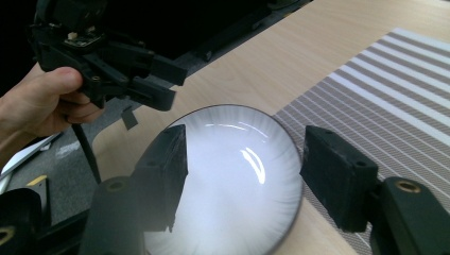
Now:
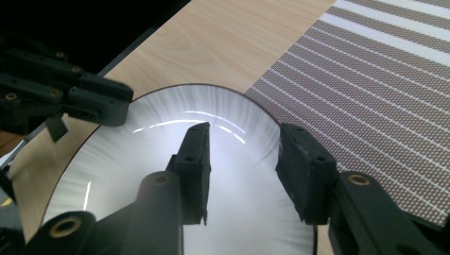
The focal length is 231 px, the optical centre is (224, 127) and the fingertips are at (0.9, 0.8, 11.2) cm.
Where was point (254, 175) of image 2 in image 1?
[266, 178]
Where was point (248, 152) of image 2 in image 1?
[267, 152]
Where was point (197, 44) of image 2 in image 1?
[240, 78]
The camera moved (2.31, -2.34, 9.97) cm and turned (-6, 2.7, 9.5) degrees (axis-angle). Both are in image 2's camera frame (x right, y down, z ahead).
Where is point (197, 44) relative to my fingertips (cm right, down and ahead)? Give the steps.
Same point in image 1: (240, 78)
Lens distortion: small
Without the rotation = (240, 78) rotated by (6, -2.7, -9.5) degrees = (219, 51)
Disparity in x = 219 - 197 = 22 px
Pixels from centre = 219 - 224 = -5 px
Depth = (focal length · move right - pixels from centre · move ahead) / disparity = (231 · 2.31 - (-5) · 9.97) / 22 = (533.61 - (-49.85)) / 22 = 583.46 / 22 = 26.5 cm
Right of the camera = (x - centre x) · depth / focal length = (197 - 224) · 26.5 / 231 = -3.1 cm
Down from the camera = (y - centre y) · depth / focal length = (44 - 127) · 26.5 / 231 = -9.5 cm
Offset = (right, down, depth) - fingertips = (-3.1, -9.5, 26.5) - (0.9, 0.8, 11.2) = (-4.0, -10.3, 15.3) cm
Between the fingers? no
